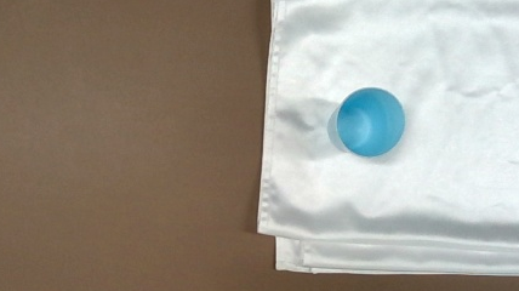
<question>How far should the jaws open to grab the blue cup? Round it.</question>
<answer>approx. 3 inches</answer>
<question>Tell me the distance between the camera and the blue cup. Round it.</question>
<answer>approx. 21 inches</answer>
